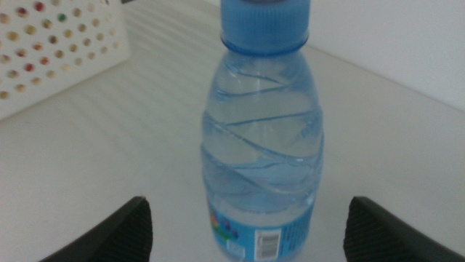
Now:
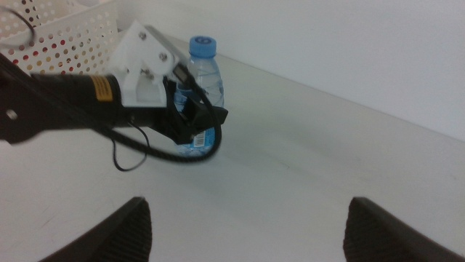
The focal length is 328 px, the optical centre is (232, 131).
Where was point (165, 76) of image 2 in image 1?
moved
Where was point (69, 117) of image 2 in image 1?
moved
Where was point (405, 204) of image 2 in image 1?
out of view
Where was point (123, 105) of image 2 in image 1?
moved
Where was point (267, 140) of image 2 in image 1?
hidden
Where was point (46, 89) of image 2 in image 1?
moved
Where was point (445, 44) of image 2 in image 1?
out of view
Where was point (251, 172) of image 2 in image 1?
out of view
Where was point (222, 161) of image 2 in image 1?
out of view
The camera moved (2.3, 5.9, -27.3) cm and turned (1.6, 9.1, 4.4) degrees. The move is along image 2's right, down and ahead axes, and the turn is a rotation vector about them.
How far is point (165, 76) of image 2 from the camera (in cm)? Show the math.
Same point in image 1: it moved, so can't triangulate
Depth ≈ 34.3 cm
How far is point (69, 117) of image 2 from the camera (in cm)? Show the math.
Same point in image 1: it moved, so can't triangulate
Depth ≈ 29.7 cm
